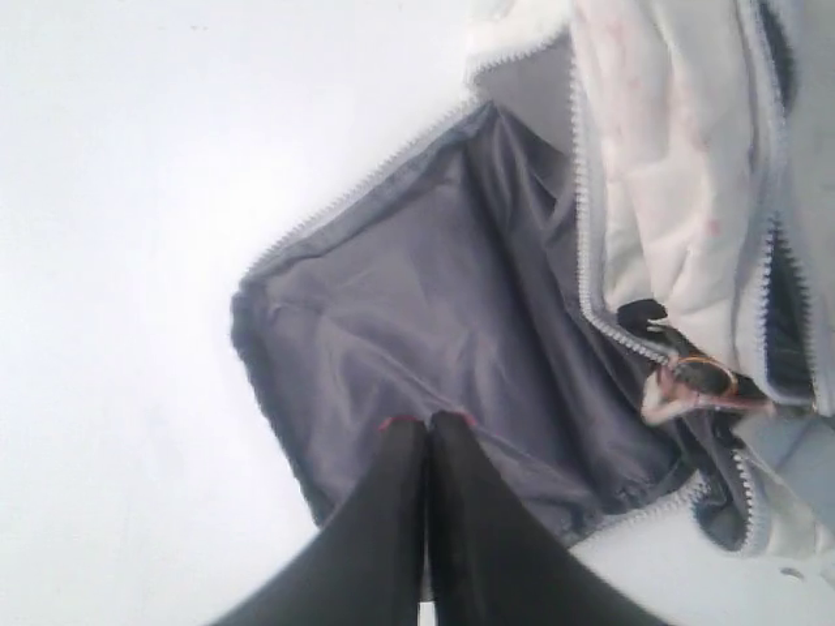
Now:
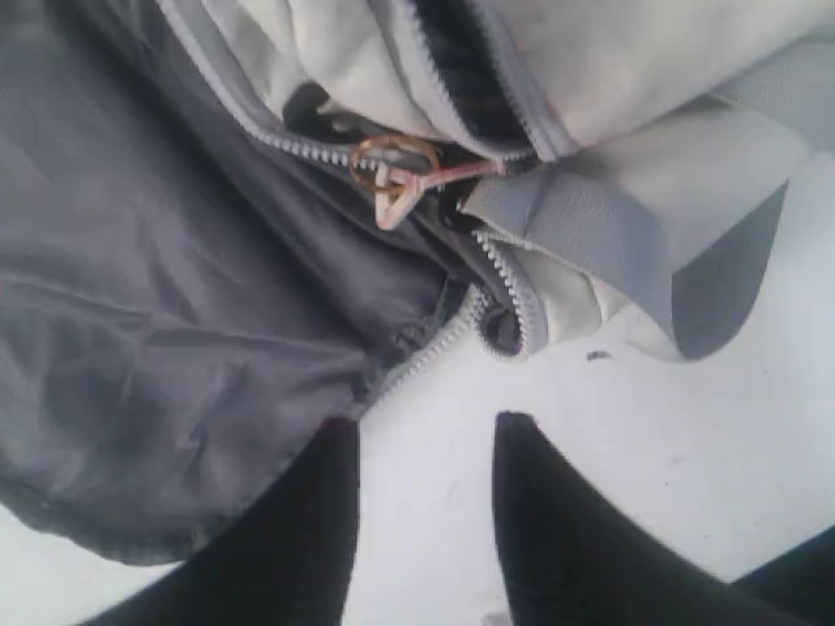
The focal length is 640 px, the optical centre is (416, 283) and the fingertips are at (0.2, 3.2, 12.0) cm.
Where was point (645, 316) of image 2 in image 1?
out of view
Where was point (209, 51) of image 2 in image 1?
[591, 261]
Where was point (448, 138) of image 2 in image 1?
[745, 374]
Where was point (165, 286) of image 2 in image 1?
[469, 388]
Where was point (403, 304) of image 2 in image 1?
[635, 465]
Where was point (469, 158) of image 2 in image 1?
[756, 394]
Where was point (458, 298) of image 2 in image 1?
[683, 477]
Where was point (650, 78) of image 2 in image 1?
out of view
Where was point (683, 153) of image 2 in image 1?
out of view
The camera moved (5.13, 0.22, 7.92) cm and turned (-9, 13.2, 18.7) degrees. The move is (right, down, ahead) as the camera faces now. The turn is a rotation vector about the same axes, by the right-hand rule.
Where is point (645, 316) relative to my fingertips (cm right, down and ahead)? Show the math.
Same point in image 1: out of view, so can't triangulate
Depth by eye: about 20.5 cm
Right of the camera = (x - centre x) * depth / focal length = (645 - 416) * 20.5 / 640 = 7.3 cm
Down from the camera = (y - centre y) * depth / focal length = (316 - 283) * 20.5 / 640 = 1.1 cm
From the fingertips = (right, down, depth) - fingertips = (7.3, 1.1, 20.5) - (0.2, 3.2, 12.0) = (7.1, -2.1, 8.5) cm
Between the fingers? no
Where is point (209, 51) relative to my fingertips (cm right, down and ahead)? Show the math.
Same point in image 1: (591, 261)
Lens distortion: small
With the camera's turn undone = (591, 261) rotated by (9, -13.2, -18.7) degrees = (412, 132)
Shift in x = 412 - 209 = 203 px
Pixels from centre = 412 - 416 = -4 px
Depth = (focal length * move right - pixels from centre * move ahead) / shift = (640 * 5.13 - (-4) * 7.92) / 203 = (3283.2 - (-31.68)) / 203 = 3314.88 / 203 = 16.3 cm
Right of the camera = (x - centre x) * depth / focal length = (209 - 416) * 16.3 / 640 = -5.3 cm
Down from the camera = (y - centre y) * depth / focal length = (51 - 283) * 16.3 / 640 = -5.9 cm
From the fingertips = (right, down, depth) - fingertips = (-5.3, -5.9, 16.3) - (0.2, 3.2, 12.0) = (-5.5, -9.1, 4.3) cm
Between the fingers? no
